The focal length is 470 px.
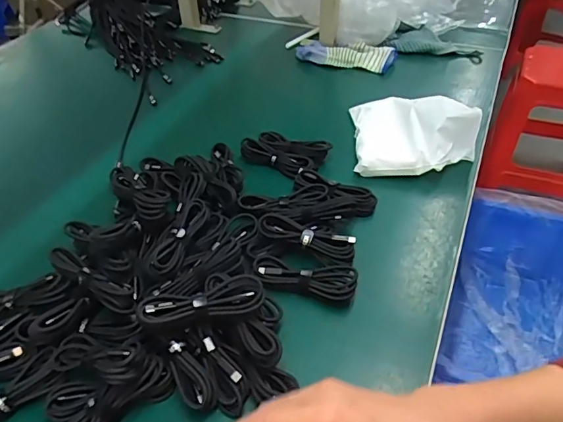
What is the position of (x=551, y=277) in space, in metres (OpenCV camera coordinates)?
(0.837, 0.207, 1.468)

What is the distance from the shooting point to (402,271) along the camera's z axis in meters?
0.54

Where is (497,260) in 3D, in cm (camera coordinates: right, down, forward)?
(68.6, 15.8, 150.3)

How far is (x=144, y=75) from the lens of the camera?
90.9 cm

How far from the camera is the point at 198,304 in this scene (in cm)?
42.3

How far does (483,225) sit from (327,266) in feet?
3.61

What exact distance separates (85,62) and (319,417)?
2.929 ft

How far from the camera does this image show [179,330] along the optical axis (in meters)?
0.44

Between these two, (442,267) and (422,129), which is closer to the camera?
(442,267)

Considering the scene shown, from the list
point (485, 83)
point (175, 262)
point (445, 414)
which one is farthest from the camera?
point (485, 83)

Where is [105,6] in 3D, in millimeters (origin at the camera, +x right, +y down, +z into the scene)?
(-392, -457, 1055)

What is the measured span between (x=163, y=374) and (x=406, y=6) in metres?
0.83

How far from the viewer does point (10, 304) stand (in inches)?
18.87

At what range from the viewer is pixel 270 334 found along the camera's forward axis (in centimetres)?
42.5

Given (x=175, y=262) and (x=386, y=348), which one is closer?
(x=175, y=262)

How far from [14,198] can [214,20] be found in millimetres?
656

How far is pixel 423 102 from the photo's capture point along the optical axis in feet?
2.26

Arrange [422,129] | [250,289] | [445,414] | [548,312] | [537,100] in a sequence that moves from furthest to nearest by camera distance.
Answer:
[537,100], [548,312], [422,129], [250,289], [445,414]

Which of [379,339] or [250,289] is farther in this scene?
[379,339]

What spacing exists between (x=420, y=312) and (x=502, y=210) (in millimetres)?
1004

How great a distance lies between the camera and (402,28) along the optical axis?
39.72 inches

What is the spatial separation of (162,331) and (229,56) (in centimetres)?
66.9

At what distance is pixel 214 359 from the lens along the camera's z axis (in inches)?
16.70
